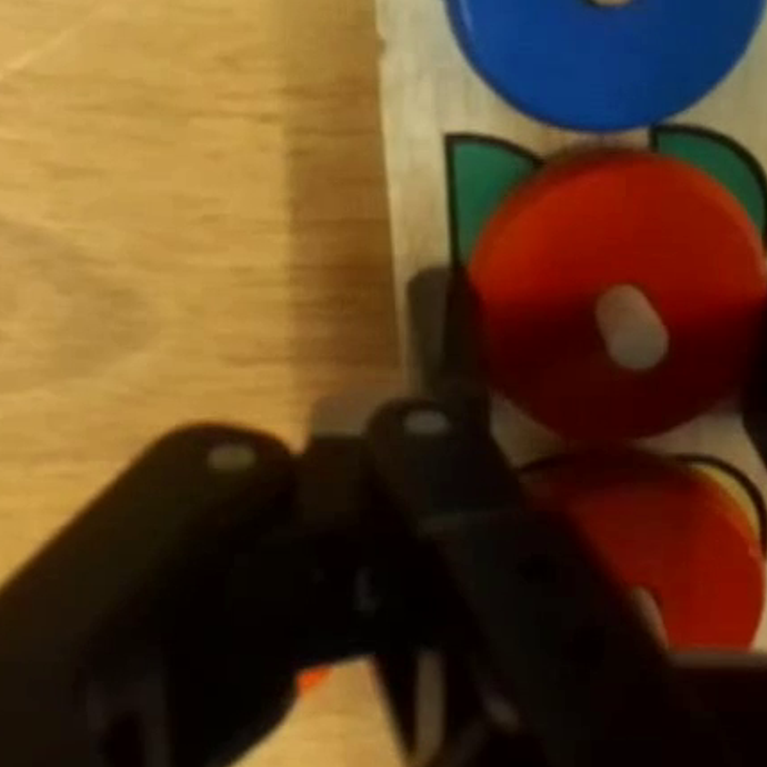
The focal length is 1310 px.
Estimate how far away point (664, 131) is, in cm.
16.1
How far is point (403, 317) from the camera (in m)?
0.18
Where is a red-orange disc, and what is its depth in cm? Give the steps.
Location: (617, 224)
Opposite edges: (477, 314), (766, 275)
Span in pixels = √((766 - 477)² + (314 - 275)²) = 292 px
True span ≈ 3.4 cm
Distance from the camera = focal length × true span / span in pixels = 1310 × 3.4 / 292 = 15.3 cm
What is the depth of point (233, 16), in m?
0.17
